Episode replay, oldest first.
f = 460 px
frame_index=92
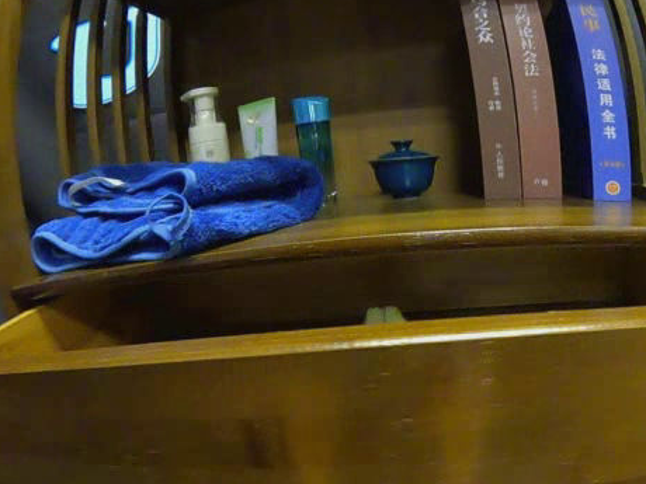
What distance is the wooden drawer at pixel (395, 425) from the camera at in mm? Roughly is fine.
~112 millimeters.

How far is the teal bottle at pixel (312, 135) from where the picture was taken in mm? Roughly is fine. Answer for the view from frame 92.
~479 millimeters.

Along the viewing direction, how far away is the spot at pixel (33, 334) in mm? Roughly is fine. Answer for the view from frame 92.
~263 millimeters.

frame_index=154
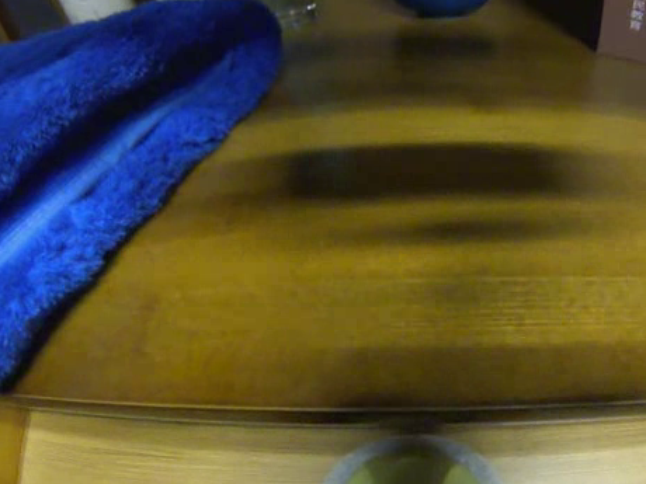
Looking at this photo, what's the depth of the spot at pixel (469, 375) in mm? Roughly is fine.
~79 millimeters.

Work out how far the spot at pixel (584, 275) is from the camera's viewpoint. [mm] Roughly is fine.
~89 millimeters.

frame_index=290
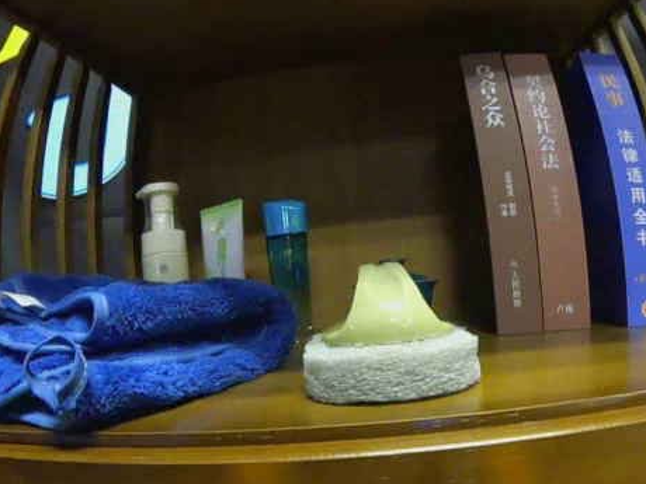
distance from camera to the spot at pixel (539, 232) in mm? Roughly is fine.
~311 millimeters.

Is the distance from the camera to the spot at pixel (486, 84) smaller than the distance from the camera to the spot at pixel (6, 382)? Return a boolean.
False

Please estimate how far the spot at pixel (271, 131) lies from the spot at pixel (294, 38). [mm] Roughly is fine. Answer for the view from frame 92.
~185 millimeters.

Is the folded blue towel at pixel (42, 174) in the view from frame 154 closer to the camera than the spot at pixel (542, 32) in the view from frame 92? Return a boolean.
True

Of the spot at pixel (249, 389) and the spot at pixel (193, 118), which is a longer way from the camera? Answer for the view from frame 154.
The spot at pixel (193, 118).

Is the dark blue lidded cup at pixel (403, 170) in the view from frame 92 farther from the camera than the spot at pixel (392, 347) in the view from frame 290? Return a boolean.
True

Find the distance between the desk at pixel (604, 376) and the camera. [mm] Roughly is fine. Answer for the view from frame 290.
~145 millimeters.

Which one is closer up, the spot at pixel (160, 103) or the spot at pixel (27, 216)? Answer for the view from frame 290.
The spot at pixel (27, 216).

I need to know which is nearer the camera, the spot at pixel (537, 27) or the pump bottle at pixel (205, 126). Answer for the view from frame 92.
The spot at pixel (537, 27).

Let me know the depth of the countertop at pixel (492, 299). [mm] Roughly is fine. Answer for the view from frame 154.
~89 millimeters.

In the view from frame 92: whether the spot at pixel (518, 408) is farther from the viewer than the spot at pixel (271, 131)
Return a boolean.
False

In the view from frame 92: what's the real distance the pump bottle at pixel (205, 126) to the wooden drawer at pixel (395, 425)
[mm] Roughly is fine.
~457 millimeters.

